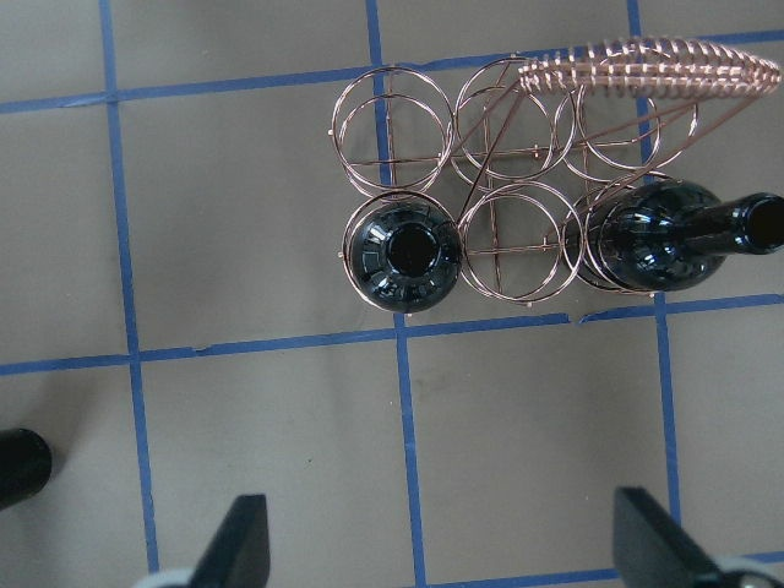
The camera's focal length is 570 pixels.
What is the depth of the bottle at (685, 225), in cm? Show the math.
True size ≈ 6.5 cm
Endpoints: (685, 181), (685, 287)
Size in the image = 287 − 181 = 106 px
Depth = focal length × true size ÷ size in the image = 570 × 6.5 ÷ 106 = 35.0 cm
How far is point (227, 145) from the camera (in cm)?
51.5
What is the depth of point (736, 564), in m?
0.521
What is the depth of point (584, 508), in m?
0.521
